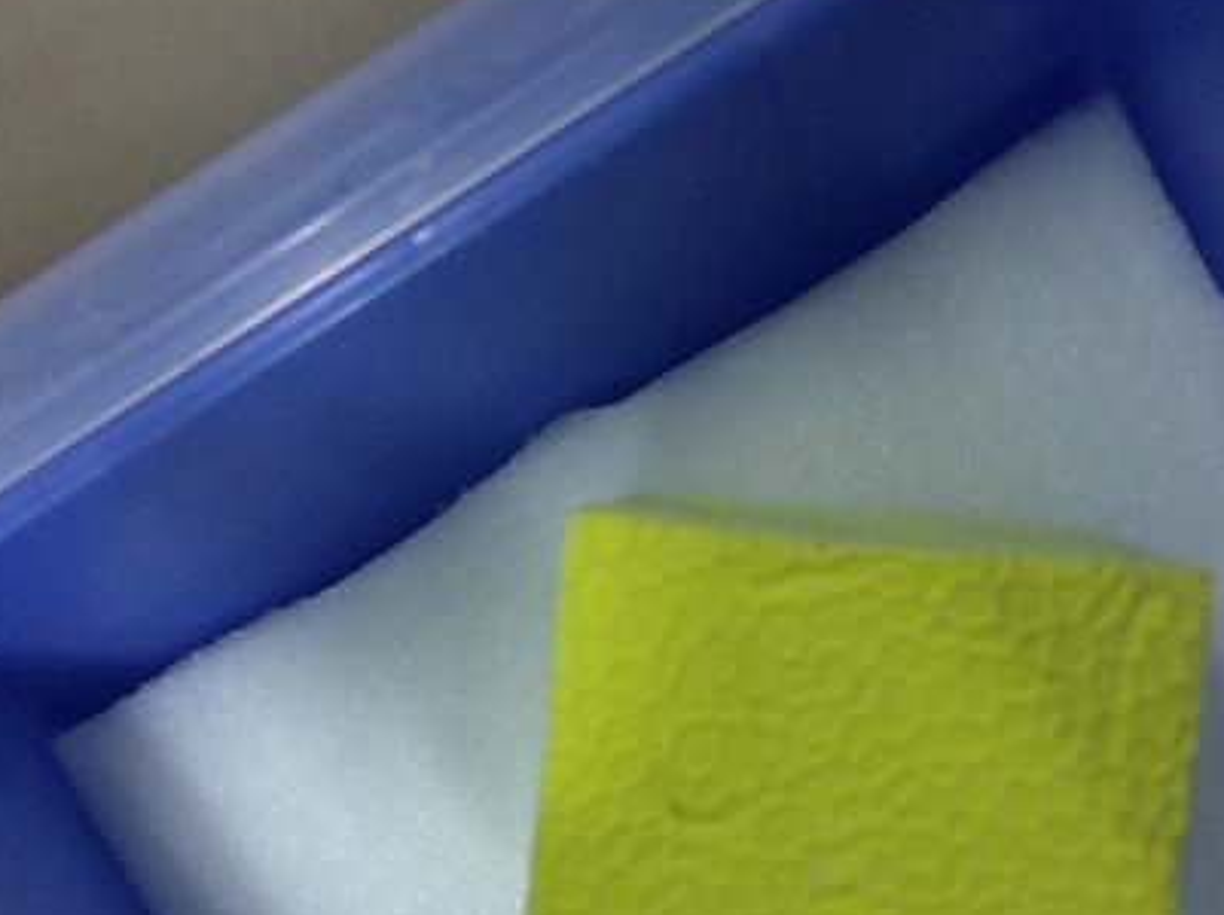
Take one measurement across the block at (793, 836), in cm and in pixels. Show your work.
Real size ≈ 5.7 cm
Opposite edges: (541, 810), (1175, 877)
Size in the image = √((1175 − 541)² + (877 − 810)²) = 638 px
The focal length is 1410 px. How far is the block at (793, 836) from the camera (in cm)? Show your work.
Distance = focal length × real size ÷ size in the image = 1410 × 5.7 ÷ 638 = 12.6 cm
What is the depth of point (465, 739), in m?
0.192
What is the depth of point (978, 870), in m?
0.126
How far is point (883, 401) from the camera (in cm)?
19.0
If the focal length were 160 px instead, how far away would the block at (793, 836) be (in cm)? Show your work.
Distance = focal length × real size ÷ size in the image = 160 × 5.7 ÷ 638 = 1.4 cm
